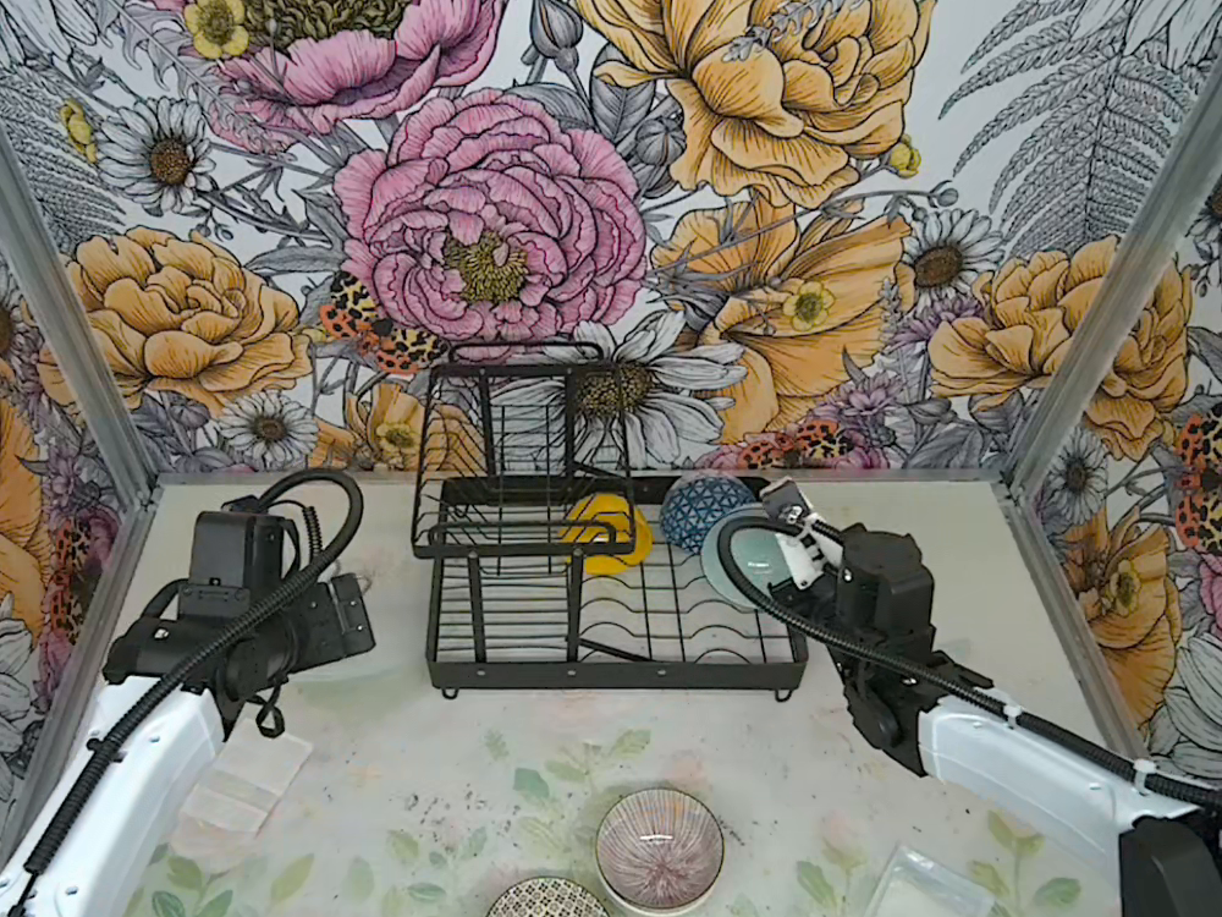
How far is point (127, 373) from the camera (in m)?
1.144
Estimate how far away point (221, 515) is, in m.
0.624
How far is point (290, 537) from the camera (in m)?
0.670
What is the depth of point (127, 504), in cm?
126.2
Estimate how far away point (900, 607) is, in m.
0.668
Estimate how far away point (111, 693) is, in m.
0.539
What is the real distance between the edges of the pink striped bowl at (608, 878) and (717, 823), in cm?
11.4
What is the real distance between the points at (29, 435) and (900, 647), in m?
0.920
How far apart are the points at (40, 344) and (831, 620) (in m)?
0.902
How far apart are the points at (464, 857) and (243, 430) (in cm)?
64.3
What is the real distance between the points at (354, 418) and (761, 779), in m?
0.676
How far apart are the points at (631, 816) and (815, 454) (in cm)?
62.0
